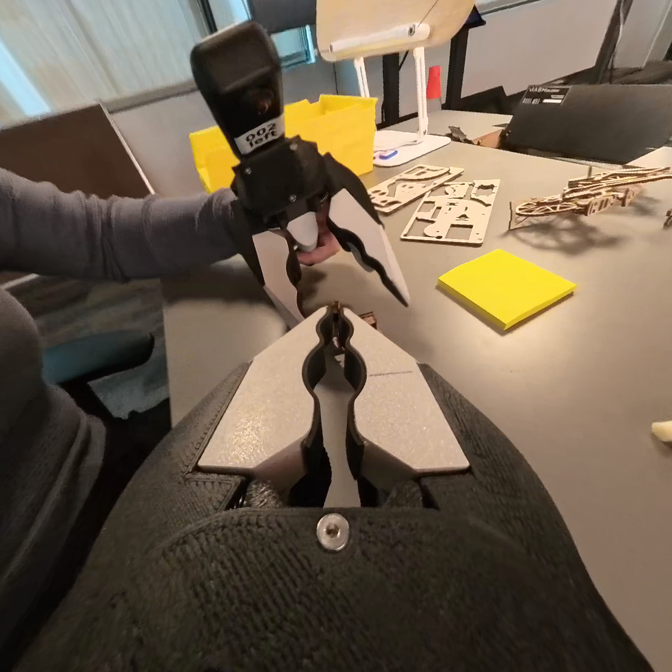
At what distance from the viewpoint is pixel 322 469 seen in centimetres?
17.3

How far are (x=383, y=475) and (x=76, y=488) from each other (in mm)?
298

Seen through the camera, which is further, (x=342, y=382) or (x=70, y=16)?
(x=70, y=16)

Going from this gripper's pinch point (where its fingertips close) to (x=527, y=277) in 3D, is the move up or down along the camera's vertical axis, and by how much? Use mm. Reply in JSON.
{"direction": "up", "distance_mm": 38}

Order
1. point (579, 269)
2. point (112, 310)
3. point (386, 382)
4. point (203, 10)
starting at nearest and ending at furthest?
point (386, 382), point (579, 269), point (203, 10), point (112, 310)

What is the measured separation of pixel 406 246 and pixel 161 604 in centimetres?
33.7

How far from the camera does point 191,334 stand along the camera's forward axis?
0.284 metres

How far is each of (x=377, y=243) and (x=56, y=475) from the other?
1.039 feet

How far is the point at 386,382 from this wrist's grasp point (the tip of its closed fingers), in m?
0.072

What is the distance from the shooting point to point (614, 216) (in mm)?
297

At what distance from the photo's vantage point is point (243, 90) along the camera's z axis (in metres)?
0.146

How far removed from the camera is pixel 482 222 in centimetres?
32.8

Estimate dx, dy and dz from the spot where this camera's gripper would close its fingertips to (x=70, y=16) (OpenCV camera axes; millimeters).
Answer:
(-1620, -1939, 1570)

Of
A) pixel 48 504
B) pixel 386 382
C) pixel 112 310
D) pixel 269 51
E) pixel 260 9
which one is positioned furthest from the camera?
pixel 112 310

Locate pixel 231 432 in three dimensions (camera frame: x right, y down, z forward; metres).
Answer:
(-0.027, 0.025, 0.073)

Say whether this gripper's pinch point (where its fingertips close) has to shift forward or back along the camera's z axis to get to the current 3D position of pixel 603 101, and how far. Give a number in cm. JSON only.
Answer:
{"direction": "forward", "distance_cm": 28.7}

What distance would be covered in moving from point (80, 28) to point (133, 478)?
3020mm

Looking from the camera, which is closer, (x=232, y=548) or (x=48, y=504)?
(x=232, y=548)

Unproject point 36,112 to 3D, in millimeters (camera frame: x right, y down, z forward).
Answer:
(-1997, -1495, 1883)

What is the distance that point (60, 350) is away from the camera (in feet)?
1.398

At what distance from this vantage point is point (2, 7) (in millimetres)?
1611

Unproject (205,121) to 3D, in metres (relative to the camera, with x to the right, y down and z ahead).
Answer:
(-1.041, -1.717, 2.258)

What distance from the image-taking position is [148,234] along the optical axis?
0.309 m

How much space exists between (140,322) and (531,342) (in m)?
1.751

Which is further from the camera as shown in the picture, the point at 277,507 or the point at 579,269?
the point at 579,269

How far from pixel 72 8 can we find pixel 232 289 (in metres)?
2.795

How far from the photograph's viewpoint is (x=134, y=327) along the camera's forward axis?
147.7 cm
